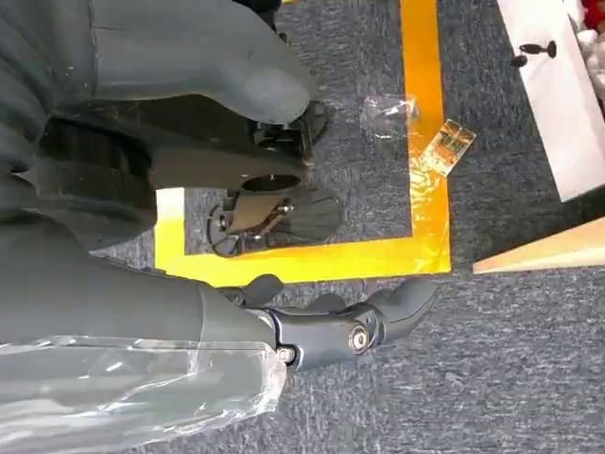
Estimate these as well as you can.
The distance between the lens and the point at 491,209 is 622 mm.
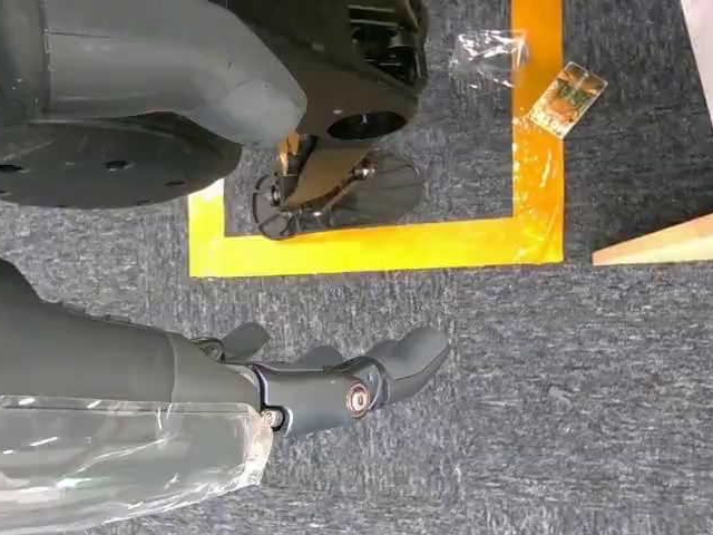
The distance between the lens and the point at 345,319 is 666 mm.
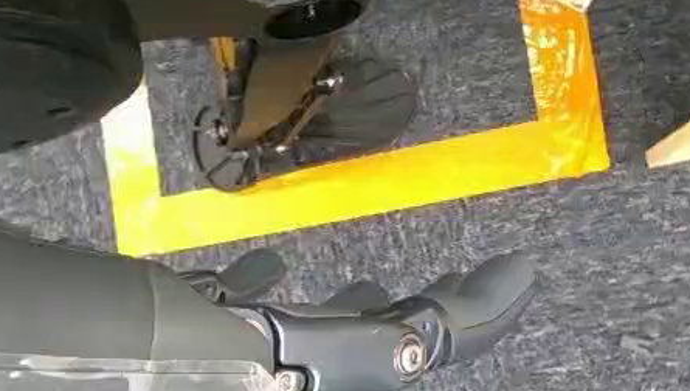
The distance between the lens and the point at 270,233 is 700 mm.
